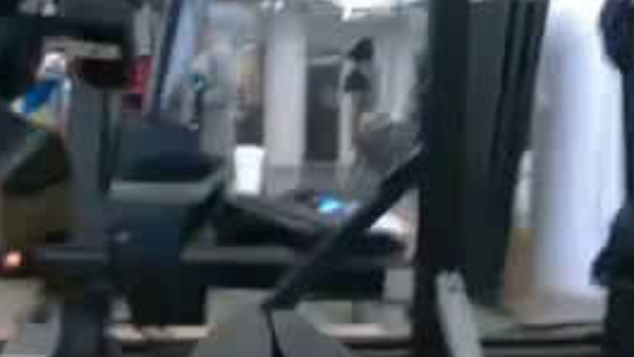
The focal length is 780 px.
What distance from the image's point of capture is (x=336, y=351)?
0.296 ft

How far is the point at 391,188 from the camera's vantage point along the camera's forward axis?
841 mm

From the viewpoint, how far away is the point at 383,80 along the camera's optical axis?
4.307m

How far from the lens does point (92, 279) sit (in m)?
0.749

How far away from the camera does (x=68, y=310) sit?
76.4cm

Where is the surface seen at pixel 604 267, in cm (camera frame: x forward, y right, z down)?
(92.1, 31.7, 10.1)

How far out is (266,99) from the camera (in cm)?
425.7

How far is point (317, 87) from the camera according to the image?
4.275 metres

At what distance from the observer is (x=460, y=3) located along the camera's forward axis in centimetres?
77.0

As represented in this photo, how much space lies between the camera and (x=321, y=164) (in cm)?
435.3
